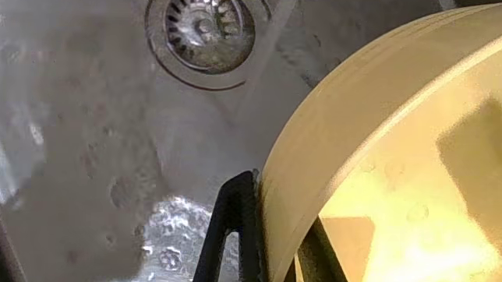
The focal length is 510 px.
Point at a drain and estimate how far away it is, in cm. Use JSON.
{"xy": [207, 9], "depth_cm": 46.1}
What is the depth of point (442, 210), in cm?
16.5
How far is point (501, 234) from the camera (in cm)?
16.6
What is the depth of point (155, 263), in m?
0.423
